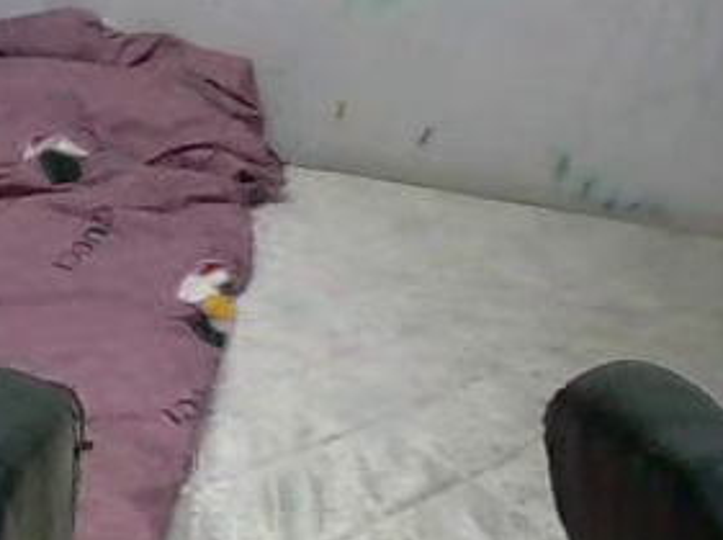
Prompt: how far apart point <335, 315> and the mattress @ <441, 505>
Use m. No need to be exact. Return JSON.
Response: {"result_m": 0.28}

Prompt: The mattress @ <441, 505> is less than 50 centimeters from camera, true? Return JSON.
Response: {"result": false}

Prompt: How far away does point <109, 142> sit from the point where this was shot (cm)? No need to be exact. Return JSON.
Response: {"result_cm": 114}

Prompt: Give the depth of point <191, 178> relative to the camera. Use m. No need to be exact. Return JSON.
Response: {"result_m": 1.13}

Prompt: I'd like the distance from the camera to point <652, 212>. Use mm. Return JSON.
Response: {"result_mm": 1433}

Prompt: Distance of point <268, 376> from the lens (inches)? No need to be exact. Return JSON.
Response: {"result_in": 35}

